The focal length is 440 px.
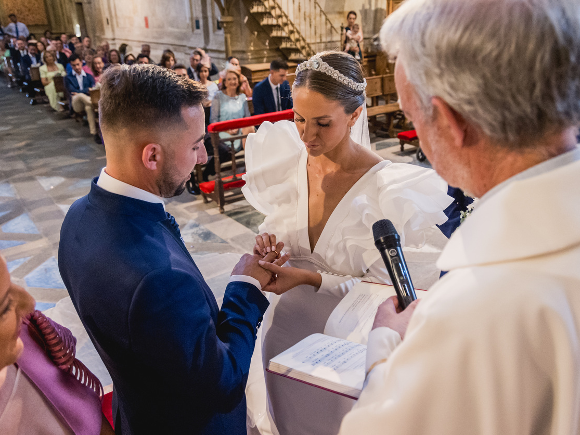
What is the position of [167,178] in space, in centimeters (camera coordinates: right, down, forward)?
(-37, -12, 129)

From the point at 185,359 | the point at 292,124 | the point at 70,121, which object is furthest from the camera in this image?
the point at 70,121

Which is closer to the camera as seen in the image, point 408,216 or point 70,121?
point 408,216

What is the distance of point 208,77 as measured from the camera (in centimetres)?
838

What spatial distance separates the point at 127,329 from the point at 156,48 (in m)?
14.3

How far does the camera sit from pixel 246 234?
15.4ft

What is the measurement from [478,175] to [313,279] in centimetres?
110

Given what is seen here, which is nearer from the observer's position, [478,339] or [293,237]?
[478,339]

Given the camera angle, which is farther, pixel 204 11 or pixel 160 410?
pixel 204 11

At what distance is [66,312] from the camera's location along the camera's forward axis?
11.3ft

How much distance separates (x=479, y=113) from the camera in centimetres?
71

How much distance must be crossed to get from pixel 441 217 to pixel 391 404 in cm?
126

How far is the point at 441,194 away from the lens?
1.86 meters

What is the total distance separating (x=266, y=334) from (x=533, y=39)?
5.48ft

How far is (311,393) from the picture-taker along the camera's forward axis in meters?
1.72

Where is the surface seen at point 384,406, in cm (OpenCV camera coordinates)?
(16, 33, 77)

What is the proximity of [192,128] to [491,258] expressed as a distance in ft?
3.02

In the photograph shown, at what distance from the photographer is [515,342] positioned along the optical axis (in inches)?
27.1

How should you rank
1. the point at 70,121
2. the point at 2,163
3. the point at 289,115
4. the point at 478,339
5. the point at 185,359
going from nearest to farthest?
the point at 478,339 → the point at 185,359 → the point at 289,115 → the point at 2,163 → the point at 70,121

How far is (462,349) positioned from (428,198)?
121 centimetres

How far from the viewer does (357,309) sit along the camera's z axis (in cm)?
150

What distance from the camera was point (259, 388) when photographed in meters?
2.22

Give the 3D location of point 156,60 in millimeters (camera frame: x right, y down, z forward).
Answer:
(-4141, -4854, 13438)
